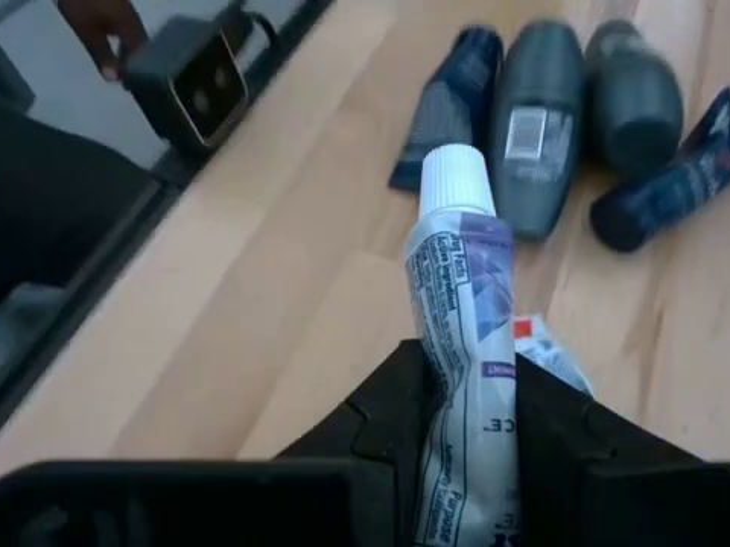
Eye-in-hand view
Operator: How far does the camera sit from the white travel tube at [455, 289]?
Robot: 3.3 in, roughly.
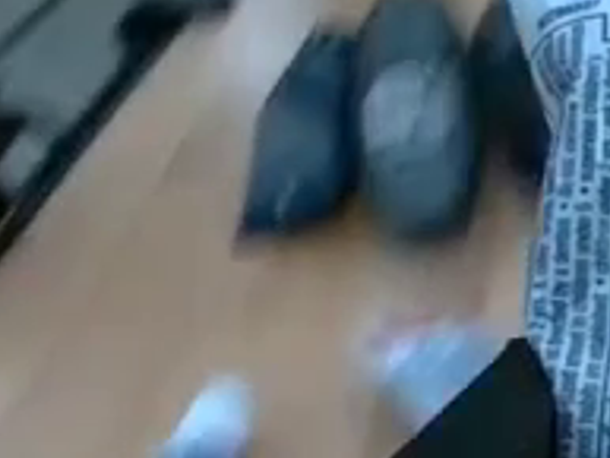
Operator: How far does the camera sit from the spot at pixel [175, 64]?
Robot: 19.1 in, roughly.
